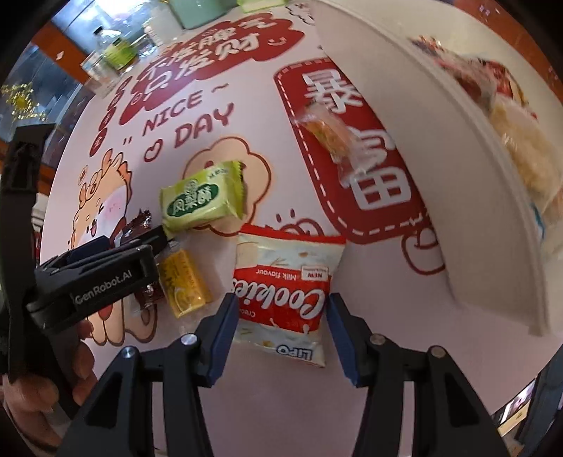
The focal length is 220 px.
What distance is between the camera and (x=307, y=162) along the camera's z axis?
0.476 feet

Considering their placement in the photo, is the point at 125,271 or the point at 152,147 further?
the point at 152,147

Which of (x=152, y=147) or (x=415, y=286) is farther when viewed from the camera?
(x=152, y=147)

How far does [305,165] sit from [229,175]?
0.176 feet

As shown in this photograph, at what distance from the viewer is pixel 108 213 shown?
7.40 inches

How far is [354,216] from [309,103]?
0.109m

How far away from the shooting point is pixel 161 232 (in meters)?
0.139

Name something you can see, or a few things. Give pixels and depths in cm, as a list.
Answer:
- white plastic bin (440, 183): 11.7 cm

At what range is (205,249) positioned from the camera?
0.487 feet

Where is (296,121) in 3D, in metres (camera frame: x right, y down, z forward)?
(0.011, -0.098, 0.155)

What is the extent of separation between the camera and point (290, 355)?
0.371ft

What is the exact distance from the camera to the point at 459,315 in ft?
0.332

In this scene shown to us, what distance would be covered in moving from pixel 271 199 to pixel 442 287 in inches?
5.14

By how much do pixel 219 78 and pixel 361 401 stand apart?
33.6 cm

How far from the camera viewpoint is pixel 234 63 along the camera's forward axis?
0.643 feet

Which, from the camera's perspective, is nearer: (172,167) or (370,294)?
(370,294)

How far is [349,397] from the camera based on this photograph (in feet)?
0.353

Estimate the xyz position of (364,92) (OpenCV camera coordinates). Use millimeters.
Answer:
(71, -129, 143)
